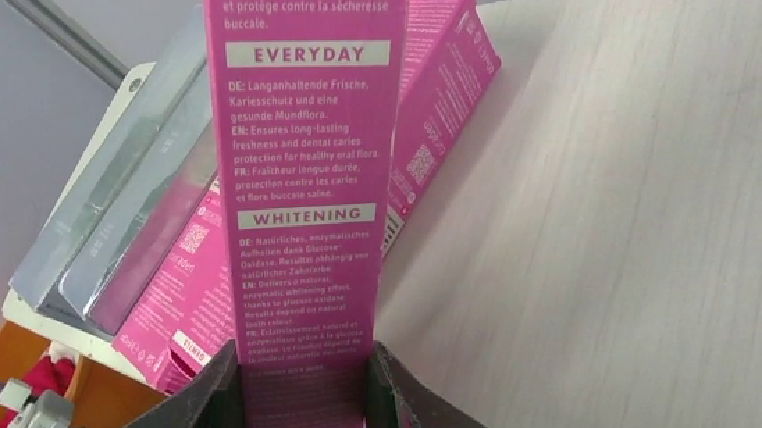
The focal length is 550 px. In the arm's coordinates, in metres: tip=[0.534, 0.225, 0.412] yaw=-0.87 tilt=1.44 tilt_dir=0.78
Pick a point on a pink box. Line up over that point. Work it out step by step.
Pink box: at (180, 323)
Where the gripper would land: (373, 395)
Offset right in the picture ≈ -0.059 m
Offset up in the picture ≈ 0.028 m
Picture right, in the arm's axes = (cos(yaw), sin(yaw)) = (cos(-0.87), sin(-0.87)) = (0.645, -0.764)
Picture up, in the arm's axes = (-sin(yaw), cos(yaw)) = (0.764, 0.645)
Move = offset right · picture right + offset up · picture up = -0.059 · (0.645, -0.764) + 0.028 · (0.764, 0.645) = (-0.017, 0.063) m
Target = tip + move = (0.534, 0.225) + (-0.017, 0.063) = (0.517, 0.288) m
Length of the move = √((-0.017)² + 0.063²) = 0.065 m
Lined up before the move (within 0.02 m)? 0.065 ≥ 0.02, so no
